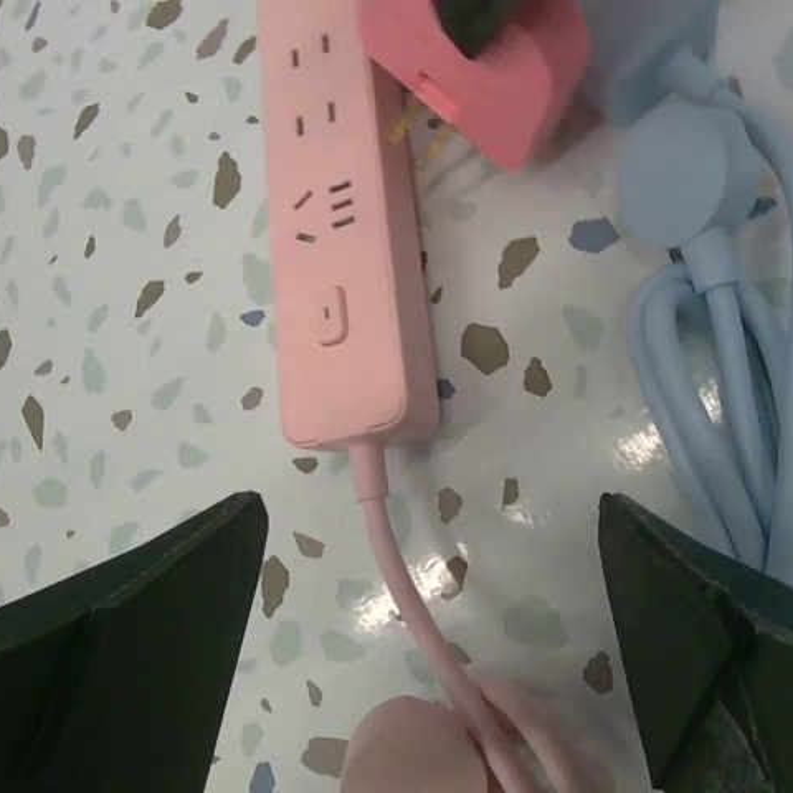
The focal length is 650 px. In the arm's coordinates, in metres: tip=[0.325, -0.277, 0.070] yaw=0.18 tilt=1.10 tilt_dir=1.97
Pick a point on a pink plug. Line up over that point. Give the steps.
Pink plug: at (508, 98)
Spot straight below the gripper: (506, 517)
Error right in the picture ≈ 0.019 m
Error up in the picture ≈ 0.105 m
Picture right, in the arm's axes = (cos(yaw), sin(yaw)) = (cos(0.18), sin(0.18)) = (0.984, 0.179)
Picture up, in the arm's axes = (-sin(yaw), cos(yaw)) = (-0.179, 0.984)
Move = error right * picture right + error up * picture up = 0.019 * (0.984, 0.179) + 0.105 * (-0.179, 0.984) = (0.000, 0.107) m
New position = tip + move = (0.325, -0.277) + (0.000, 0.107) = (0.325, -0.170) m
Distance to move = sqrt(0.000^2 + 0.107^2) = 0.107 m
Lined up already (within 0.02 m)? 0.107 >= 0.02, so no
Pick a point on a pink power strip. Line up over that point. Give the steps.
Pink power strip: at (352, 337)
Spot straight below the gripper: (506, 517)
Error right in the picture ≈ -0.034 m
Error up in the picture ≈ 0.051 m
Picture right, in the arm's axes = (cos(yaw), sin(yaw)) = (cos(0.18), sin(0.18)) = (0.984, 0.179)
Picture up, in the arm's axes = (-sin(yaw), cos(yaw)) = (-0.179, 0.984)
Move = error right * picture right + error up * picture up = -0.034 * (0.984, 0.179) + 0.051 * (-0.179, 0.984) = (-0.043, 0.044) m
New position = tip + move = (0.325, -0.277) + (-0.043, 0.044) = (0.282, -0.233) m
Distance to move = sqrt((-0.043)^2 + 0.044^2) = 0.062 m
Lined up already (within 0.02 m)? 0.062 >= 0.02, so no
